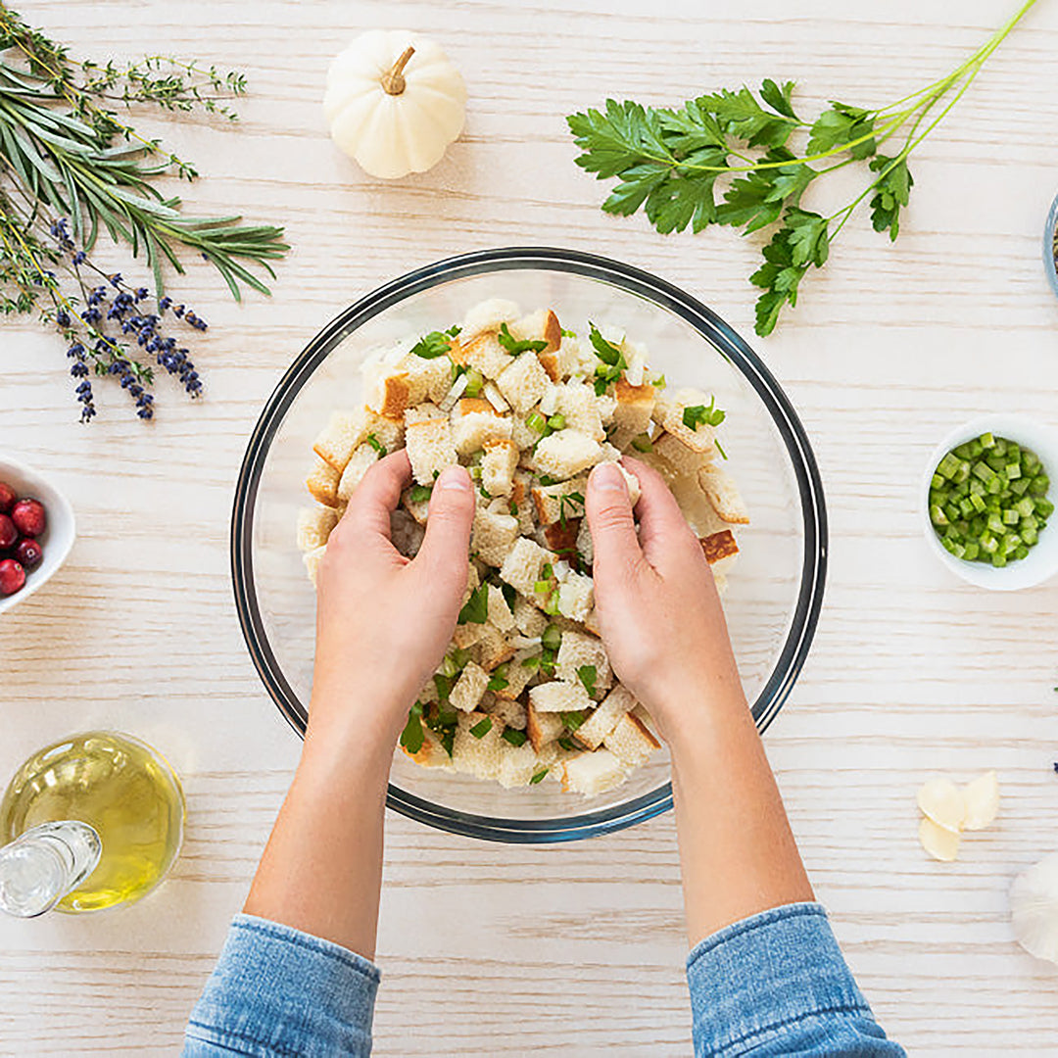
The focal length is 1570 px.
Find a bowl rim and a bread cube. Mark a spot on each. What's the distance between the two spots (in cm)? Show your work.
Bowl rim: pixel (629, 285), depth ≈ 78.4 cm
Bread cube: pixel (566, 454), depth ≈ 70.7 cm
Offset in the image plane ≈ 9.4 cm
Depth offset = 78.4 - 70.7 = 7.7 cm
Distance = √(offset in the image plane² + depth offset²) = √(9.4² + 7.7²) = 12.2 cm
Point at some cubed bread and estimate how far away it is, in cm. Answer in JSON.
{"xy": [430, 449], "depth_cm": 72.0}
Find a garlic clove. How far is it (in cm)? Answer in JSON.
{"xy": [981, 801], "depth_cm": 84.4}
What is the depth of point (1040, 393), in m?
0.860
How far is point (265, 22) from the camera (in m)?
0.838
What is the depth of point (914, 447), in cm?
85.0
